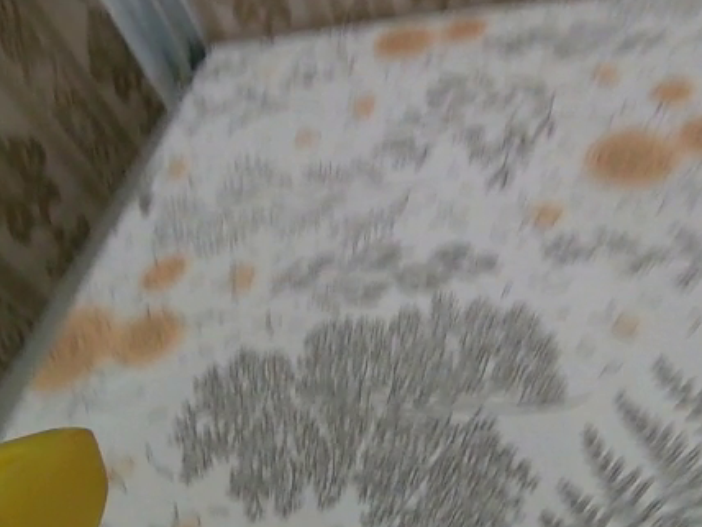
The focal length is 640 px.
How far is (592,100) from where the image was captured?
325 millimetres

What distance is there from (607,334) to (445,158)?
5.13 inches

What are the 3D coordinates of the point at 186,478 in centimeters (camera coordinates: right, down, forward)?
(-6.2, 8.2, 25.5)

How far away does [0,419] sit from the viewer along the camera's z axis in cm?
33.5

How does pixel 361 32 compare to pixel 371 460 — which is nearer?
pixel 371 460

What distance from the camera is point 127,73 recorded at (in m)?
0.488

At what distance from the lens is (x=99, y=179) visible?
0.460 m

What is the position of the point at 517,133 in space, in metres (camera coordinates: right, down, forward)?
(0.087, -0.068, 0.325)

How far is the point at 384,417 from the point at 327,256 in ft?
0.297

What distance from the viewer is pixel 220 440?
0.261 meters

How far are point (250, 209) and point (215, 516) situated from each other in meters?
0.160

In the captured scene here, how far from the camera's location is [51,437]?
0.091 m

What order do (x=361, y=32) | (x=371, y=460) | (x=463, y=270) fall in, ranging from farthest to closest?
1. (x=361, y=32)
2. (x=463, y=270)
3. (x=371, y=460)

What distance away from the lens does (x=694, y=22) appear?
343mm

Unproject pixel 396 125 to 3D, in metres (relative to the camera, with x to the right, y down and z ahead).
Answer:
(0.026, -0.078, 0.357)

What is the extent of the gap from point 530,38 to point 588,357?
22.3 cm

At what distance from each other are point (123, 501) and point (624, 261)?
8.64 inches

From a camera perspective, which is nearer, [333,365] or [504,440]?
[504,440]

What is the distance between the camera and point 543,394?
23.3 cm

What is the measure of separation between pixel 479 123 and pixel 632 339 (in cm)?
15.1

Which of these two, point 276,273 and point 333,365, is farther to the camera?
point 276,273

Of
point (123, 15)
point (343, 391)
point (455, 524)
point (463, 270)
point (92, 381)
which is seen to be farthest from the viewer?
point (123, 15)

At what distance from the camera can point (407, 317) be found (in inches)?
10.71
